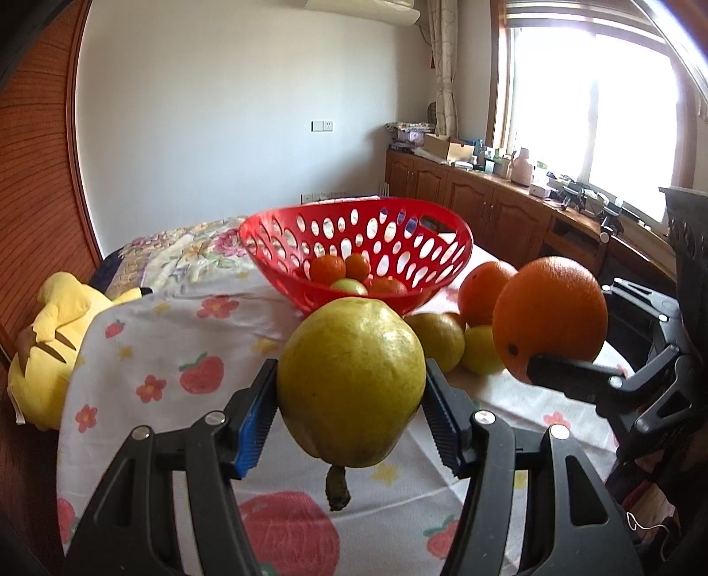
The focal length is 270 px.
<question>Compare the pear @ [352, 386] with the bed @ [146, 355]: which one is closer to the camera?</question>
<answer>pear</answer>
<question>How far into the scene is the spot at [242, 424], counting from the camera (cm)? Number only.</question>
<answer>7.2</answer>
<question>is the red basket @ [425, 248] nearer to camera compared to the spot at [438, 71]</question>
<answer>Yes.</answer>
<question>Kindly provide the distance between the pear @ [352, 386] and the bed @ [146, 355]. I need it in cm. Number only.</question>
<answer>27.6</answer>
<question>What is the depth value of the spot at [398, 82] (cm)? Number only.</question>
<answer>175.7</answer>
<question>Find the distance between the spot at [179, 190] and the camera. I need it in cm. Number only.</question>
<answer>159.6</answer>
